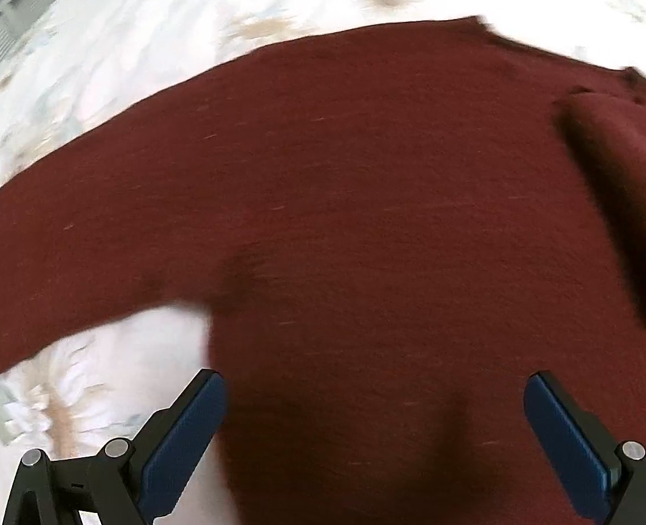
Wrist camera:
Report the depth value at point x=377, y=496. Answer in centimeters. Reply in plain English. Point x=377, y=496 is at a depth of 13.0cm.
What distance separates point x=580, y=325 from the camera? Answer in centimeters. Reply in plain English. From where the picture was taken, point x=580, y=325 is about 14.6cm away.
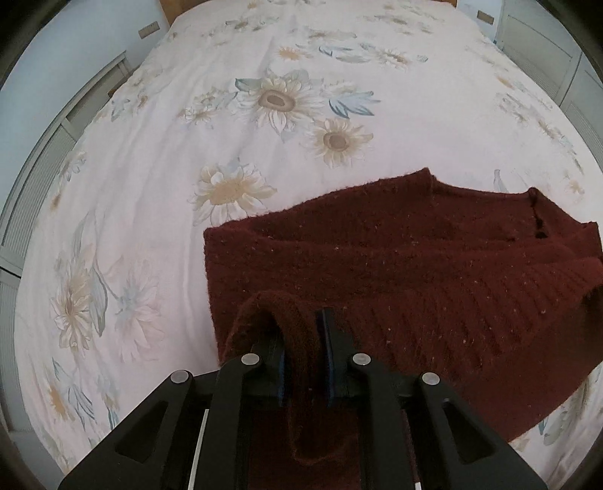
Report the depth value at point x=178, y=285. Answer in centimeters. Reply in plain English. Point x=178, y=285 is at a depth of 17.4cm.
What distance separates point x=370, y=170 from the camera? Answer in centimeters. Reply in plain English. From where the picture was taken, point x=370, y=170 is about 19.6cm away.
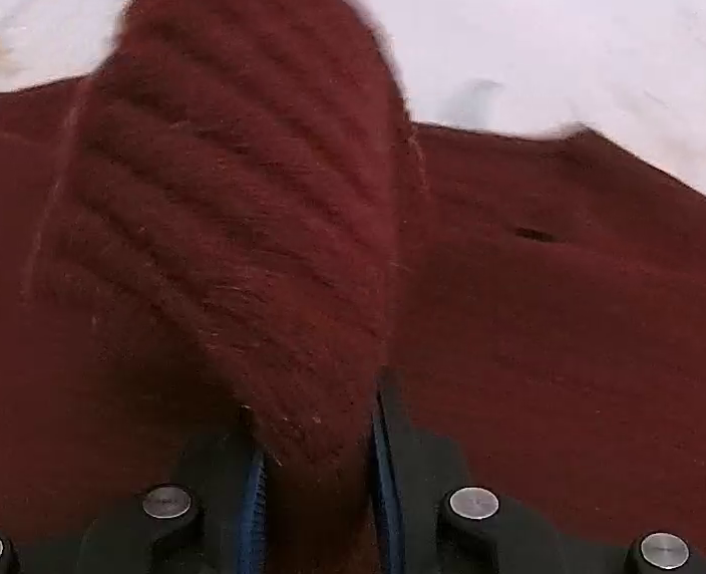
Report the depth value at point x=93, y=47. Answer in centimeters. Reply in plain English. Point x=93, y=47 is at a depth of 30.9cm.
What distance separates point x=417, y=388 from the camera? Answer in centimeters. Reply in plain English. From where the picture was taken, point x=417, y=388 is about 21.7cm away.
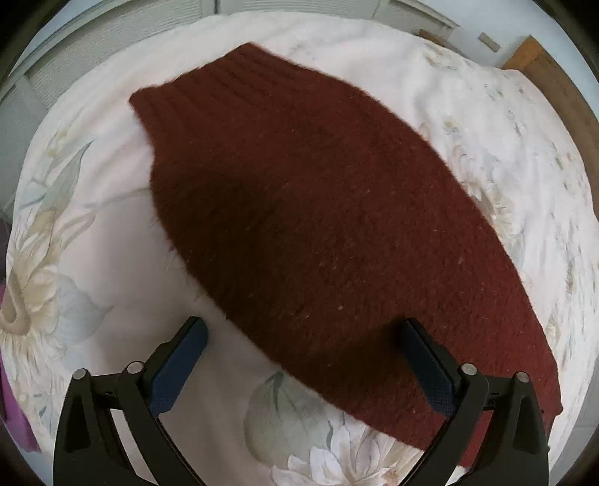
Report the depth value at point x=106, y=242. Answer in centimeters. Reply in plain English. Point x=106, y=242 is at a depth of 10.3cm.
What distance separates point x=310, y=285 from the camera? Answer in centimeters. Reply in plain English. From where the picture was taken, point x=310, y=285 is about 11.8cm away.
